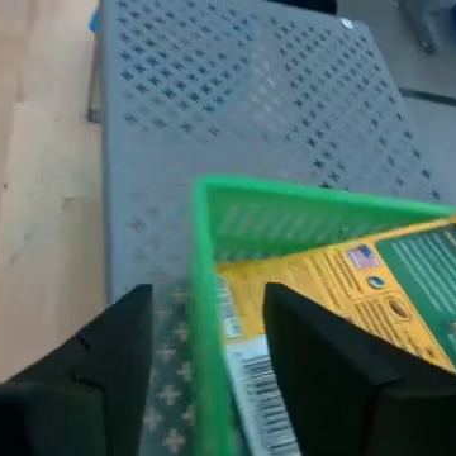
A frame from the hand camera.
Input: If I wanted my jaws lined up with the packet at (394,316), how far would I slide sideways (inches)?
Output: 2.5 in to the right
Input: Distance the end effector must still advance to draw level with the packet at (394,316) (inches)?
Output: 0.8 in
